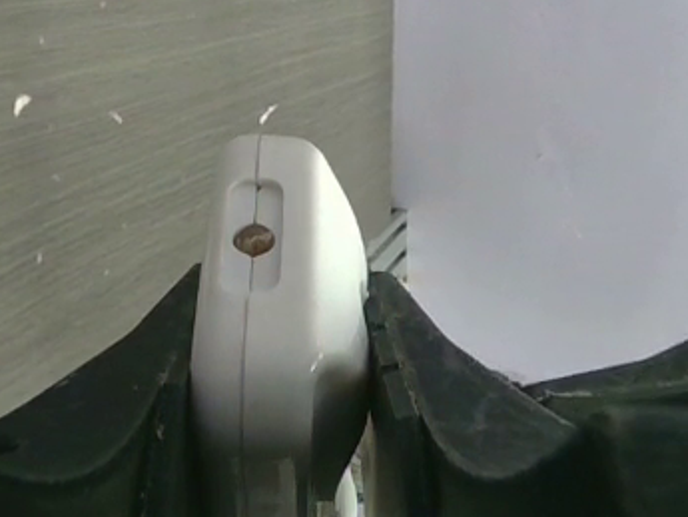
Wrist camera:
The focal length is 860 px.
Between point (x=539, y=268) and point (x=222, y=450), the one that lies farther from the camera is point (x=539, y=268).
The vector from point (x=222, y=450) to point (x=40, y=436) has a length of 27 millimeters.
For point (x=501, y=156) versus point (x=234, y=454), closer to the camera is point (x=234, y=454).
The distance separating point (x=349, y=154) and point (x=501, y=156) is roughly 183 millimeters.
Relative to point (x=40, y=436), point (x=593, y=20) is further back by 671 millimeters.
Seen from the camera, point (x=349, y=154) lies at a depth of 701 millimeters.
